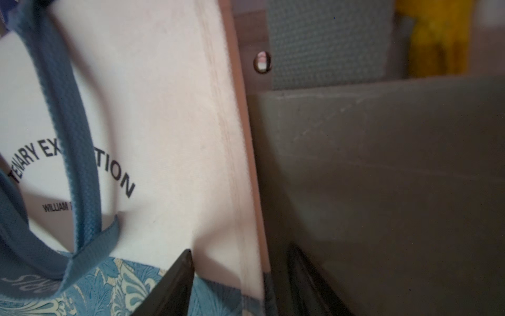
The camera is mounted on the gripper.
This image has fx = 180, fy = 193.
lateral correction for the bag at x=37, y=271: Left
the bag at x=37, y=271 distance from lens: 0.123 metres
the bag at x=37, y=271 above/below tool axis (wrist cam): 0.034 metres down
